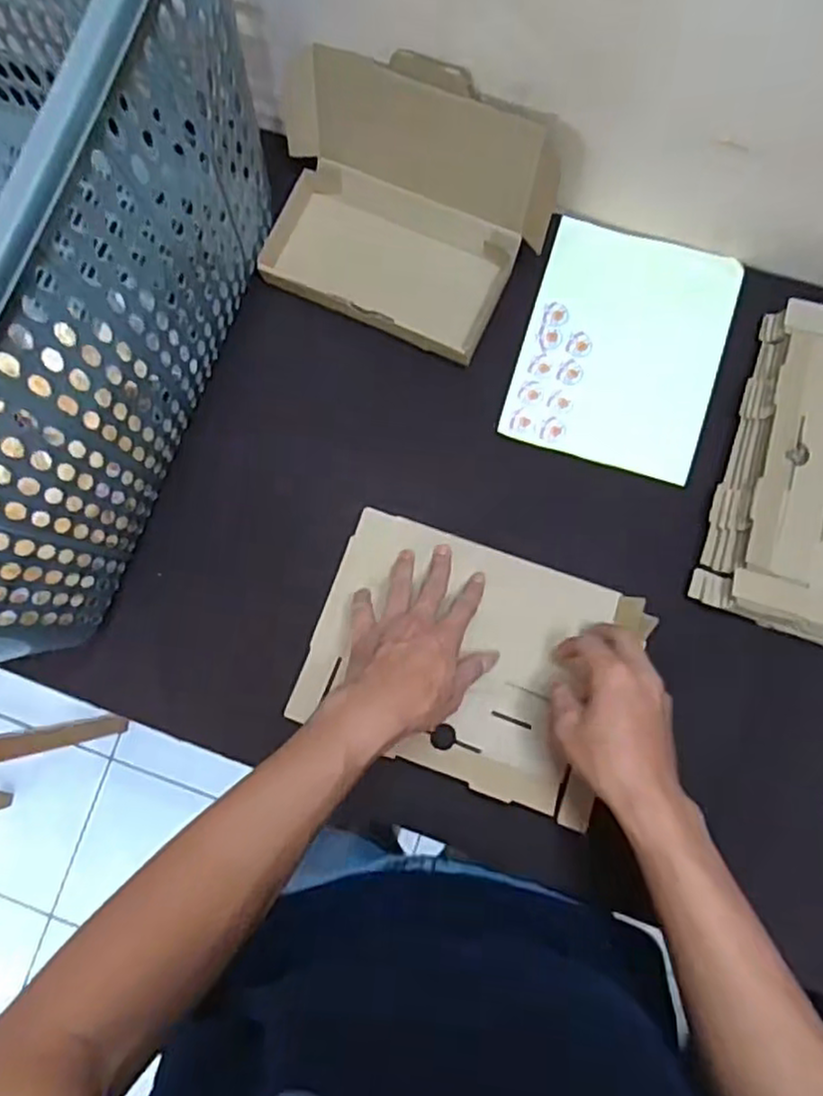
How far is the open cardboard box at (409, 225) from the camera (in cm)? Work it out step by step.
Endpoints: (283, 89), (555, 207)
Physical size ≈ 24.4 cm
Apparent size = √((555 − 283)² + (207 − 89)²) = 296 px
Focal length ≈ 700 px
Distance = focal length × physical size ÷ apparent size = 700 × 24.4 ÷ 296 = 57.7 cm
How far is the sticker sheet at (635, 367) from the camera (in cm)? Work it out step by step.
Endpoints: (651, 238), (589, 461)
Physical size ≈ 20.2 cm
Apparent size = √((651 − 589)² + (461 − 238)²) = 231 px
Distance = focal length × physical size ÷ apparent size = 700 × 20.2 ÷ 231 = 61.2 cm
